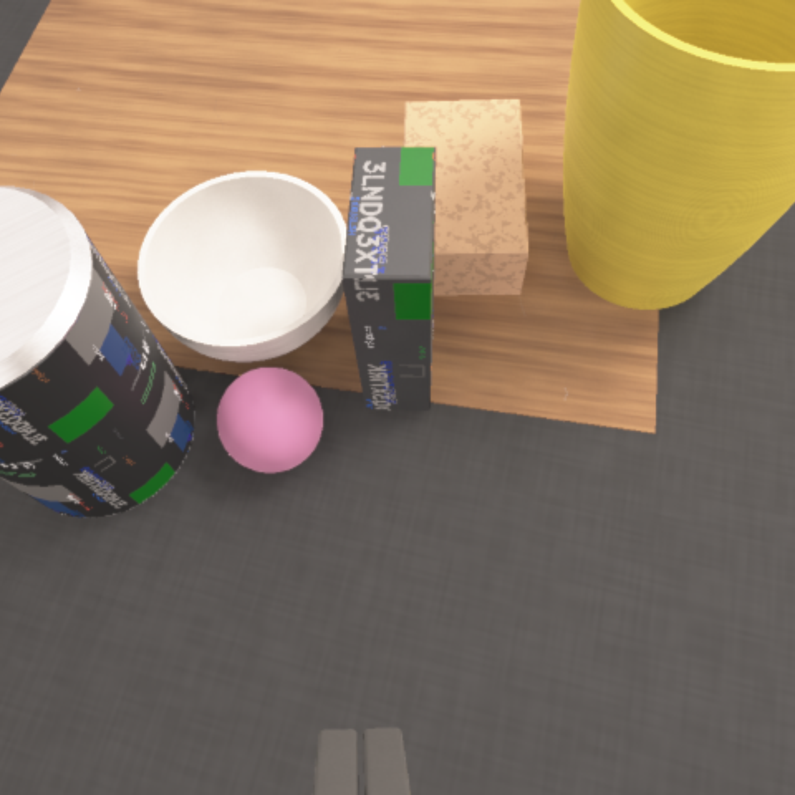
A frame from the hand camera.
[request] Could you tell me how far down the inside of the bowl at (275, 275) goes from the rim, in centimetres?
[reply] 3.7
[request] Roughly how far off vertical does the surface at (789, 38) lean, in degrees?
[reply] 5
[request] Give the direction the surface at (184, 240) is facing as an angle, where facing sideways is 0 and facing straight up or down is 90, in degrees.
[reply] 21
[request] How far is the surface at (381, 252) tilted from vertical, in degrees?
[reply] 90
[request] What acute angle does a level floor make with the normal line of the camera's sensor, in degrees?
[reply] 64
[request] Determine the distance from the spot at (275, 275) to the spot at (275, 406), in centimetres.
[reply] 8.9
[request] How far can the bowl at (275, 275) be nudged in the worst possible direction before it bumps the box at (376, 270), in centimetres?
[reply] 0.7
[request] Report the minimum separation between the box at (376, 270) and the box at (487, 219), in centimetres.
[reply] 0.4
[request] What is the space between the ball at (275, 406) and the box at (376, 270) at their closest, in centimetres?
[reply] 1.7
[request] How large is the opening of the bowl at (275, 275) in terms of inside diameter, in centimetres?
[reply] 7.8
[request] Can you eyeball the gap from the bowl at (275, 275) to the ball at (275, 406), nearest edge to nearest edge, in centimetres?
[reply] 0.5
